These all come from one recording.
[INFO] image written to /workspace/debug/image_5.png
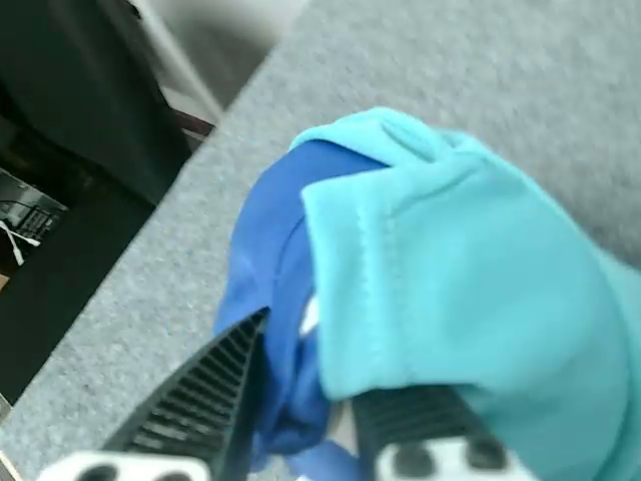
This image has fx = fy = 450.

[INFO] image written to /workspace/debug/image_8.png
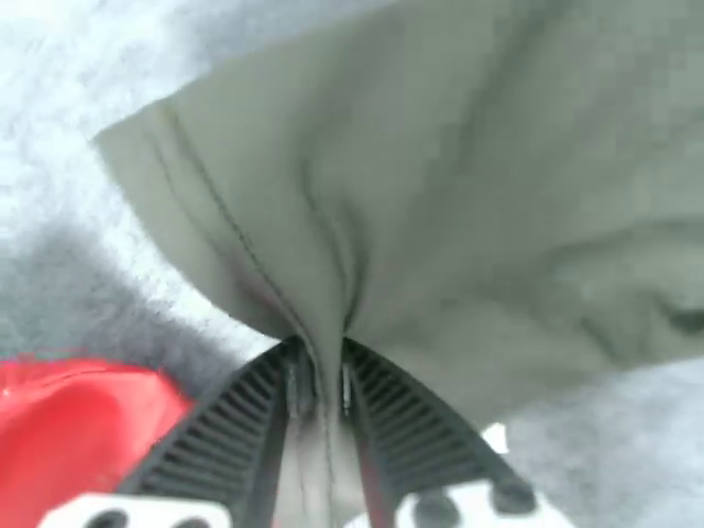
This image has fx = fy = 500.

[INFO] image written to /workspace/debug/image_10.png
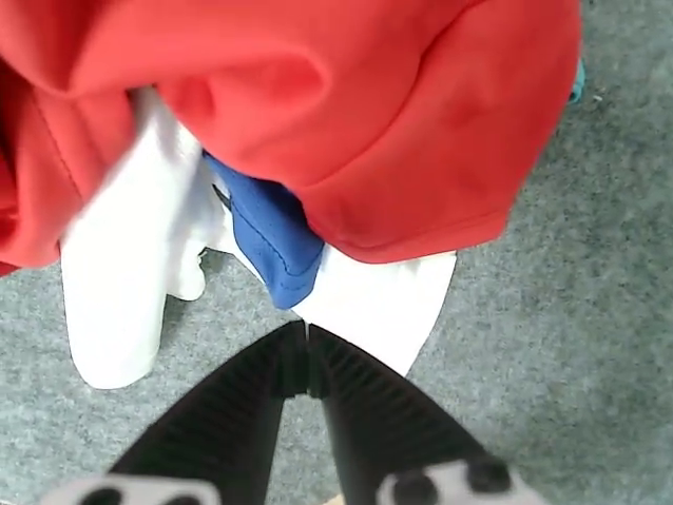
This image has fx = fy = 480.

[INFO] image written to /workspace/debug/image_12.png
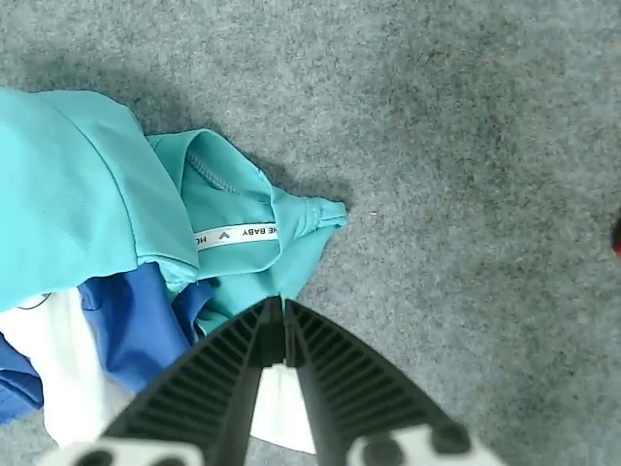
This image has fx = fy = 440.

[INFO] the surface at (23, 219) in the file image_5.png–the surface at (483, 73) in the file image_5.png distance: 147 cm
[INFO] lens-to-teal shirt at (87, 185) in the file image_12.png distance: 19 cm
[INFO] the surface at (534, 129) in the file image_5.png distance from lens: 32 cm
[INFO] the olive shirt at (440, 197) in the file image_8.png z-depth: 17 cm
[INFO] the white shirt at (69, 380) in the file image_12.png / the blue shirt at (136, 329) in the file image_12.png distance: 3 cm
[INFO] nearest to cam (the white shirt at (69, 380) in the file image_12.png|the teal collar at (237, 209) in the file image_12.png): The white shirt
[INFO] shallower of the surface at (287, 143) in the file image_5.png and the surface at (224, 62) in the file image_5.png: The surface at (287, 143) in the file image_5.png
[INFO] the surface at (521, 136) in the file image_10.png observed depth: 17 cm
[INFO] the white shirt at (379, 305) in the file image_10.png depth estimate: 20 cm
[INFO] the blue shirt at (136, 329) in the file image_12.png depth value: 21 cm
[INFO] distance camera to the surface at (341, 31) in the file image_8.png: 16 cm
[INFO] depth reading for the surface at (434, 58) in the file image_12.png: 25 cm
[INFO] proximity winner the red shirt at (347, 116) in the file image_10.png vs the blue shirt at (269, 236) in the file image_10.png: The red shirt
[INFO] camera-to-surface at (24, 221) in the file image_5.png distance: 139 cm
